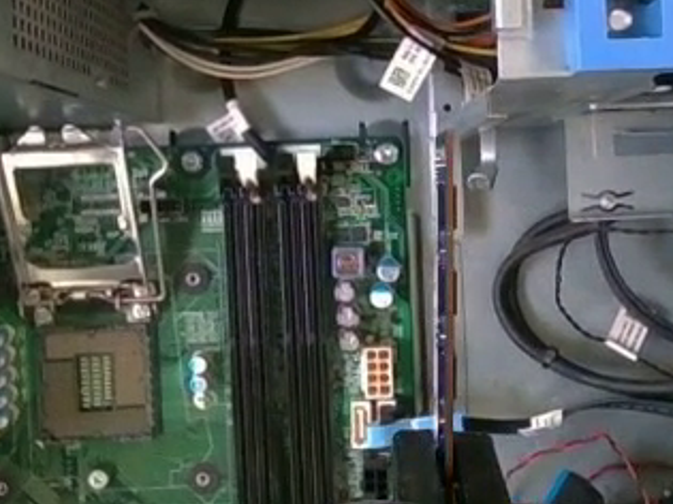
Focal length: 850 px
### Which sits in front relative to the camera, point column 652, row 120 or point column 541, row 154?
point column 652, row 120

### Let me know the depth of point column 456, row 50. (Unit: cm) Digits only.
28.2

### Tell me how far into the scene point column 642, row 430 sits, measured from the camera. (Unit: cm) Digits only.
32.2

